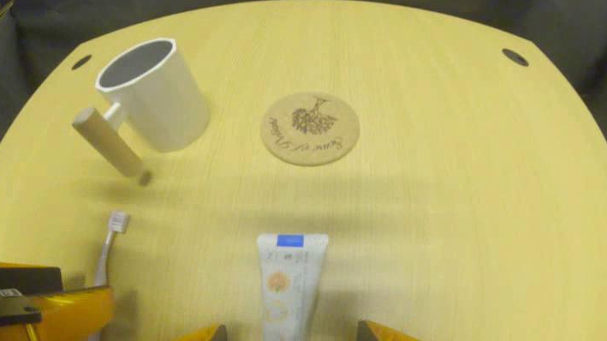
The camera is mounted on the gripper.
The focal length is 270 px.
The 3D distance between the coaster near column 311, row 122 and the toothbrush near column 116, row 224 comes to 0.199m.
The real-world width of the coaster is close to 0.088m.
The toothbrush near column 116, row 224 sits 0.200m from the camera.
The coaster lies at roughly 0.235m from the camera.
